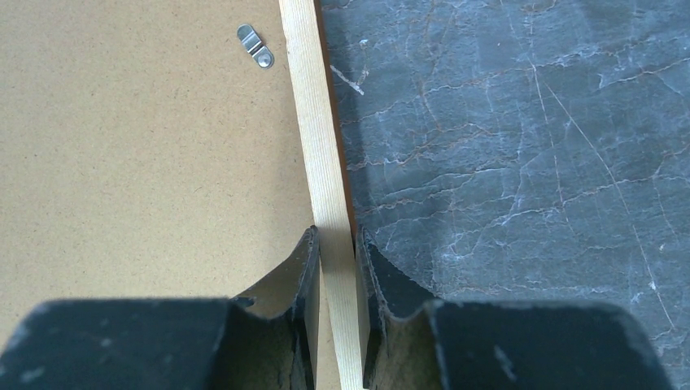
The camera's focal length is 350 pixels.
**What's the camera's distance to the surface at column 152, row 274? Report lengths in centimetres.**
16.9 centimetres

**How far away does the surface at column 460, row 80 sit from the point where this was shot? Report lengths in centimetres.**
15.6 centimetres

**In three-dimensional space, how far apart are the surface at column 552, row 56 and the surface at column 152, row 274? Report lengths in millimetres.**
208 millimetres

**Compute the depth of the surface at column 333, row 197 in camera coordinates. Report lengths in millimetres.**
148 millimetres

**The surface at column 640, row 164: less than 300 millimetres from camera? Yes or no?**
yes

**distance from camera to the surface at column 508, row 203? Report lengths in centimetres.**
15.5 centimetres

